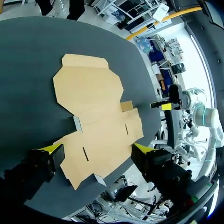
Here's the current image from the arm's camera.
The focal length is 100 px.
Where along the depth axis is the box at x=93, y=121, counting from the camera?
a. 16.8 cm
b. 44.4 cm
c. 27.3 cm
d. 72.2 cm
c. 27.3 cm
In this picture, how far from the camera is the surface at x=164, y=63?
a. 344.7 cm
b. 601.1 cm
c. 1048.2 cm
a. 344.7 cm
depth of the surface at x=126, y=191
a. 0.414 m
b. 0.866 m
b. 0.866 m
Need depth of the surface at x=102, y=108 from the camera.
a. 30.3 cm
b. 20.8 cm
a. 30.3 cm
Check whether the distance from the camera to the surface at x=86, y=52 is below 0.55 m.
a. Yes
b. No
a. Yes
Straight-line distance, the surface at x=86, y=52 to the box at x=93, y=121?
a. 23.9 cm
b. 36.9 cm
a. 23.9 cm
